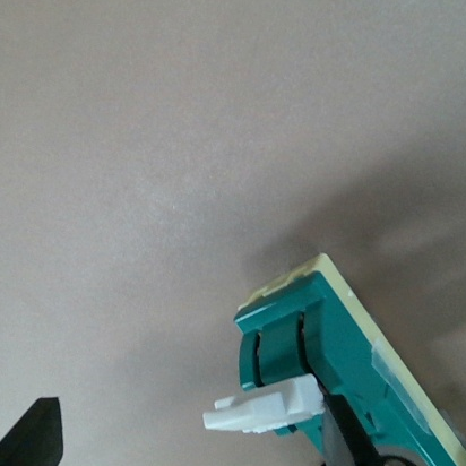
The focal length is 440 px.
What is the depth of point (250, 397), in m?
0.157
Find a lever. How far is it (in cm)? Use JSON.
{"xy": [268, 405], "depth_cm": 15.0}
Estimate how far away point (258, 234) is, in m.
0.194
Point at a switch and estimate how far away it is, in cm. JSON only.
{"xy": [354, 345], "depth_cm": 16.6}
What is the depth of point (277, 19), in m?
0.160
